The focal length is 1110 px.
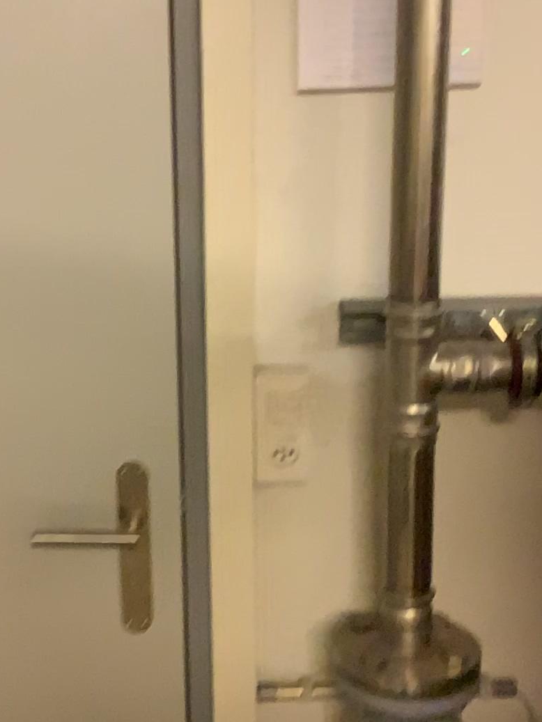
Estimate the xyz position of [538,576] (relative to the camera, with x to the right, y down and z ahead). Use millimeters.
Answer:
(351, 284, 1487)

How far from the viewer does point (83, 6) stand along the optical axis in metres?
1.27

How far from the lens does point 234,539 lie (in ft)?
4.69

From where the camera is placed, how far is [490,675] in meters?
1.50

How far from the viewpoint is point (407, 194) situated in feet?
3.72

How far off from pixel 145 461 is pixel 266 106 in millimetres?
461

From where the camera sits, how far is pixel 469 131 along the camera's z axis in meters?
1.35

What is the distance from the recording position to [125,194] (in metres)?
1.32

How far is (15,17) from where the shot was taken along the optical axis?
1265mm

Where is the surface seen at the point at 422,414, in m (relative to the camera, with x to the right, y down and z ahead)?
(0.15, 0.05, 1.15)

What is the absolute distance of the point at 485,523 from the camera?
1.46 metres

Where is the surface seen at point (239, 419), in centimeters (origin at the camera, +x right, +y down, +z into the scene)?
(-4, 7, 138)

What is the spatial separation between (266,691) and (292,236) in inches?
24.1

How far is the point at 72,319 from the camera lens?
135 cm
